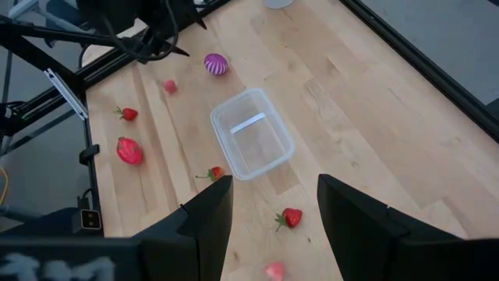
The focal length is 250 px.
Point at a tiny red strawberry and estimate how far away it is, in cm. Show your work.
Pixel: (290, 218)
Opposite edges: (288, 207), (289, 227)
Apparent size = sqrt((289 - 288)**2 + (227 - 207)**2) = 20 px
Real size ~ 3.2 cm
Distance = focal length * real size / apparent size = 250 * 3.2 / 20 = 40.0 cm
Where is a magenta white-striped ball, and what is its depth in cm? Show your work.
Pixel: (215, 62)
Opposite edges: (207, 55), (224, 72)
Apparent size = sqrt((224 - 207)**2 + (72 - 55)**2) = 24 px
Real size ~ 5.5 cm
Distance = focal length * real size / apparent size = 250 * 5.5 / 24 = 57.3 cm
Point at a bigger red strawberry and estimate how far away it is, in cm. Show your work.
Pixel: (129, 151)
Opposite edges: (116, 147), (142, 155)
Apparent size = sqrt((142 - 116)**2 + (155 - 147)**2) = 27 px
Real size ~ 5.9 cm
Distance = focal length * real size / apparent size = 250 * 5.9 / 27 = 54.6 cm
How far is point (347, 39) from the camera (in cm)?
55.2
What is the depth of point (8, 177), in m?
1.476
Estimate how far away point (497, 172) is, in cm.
37.7
